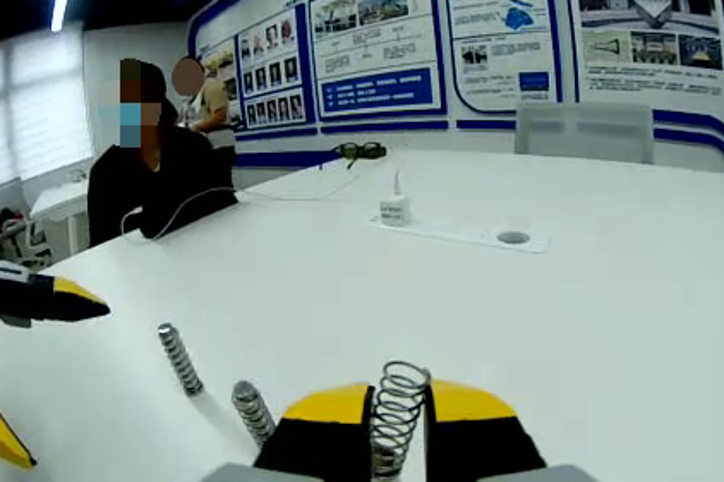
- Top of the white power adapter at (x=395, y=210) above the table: 4.1 cm.
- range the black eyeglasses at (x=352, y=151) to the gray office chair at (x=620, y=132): 81.1 cm.
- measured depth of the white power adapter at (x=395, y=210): 49.8 cm.
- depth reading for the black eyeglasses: 111.8 cm.
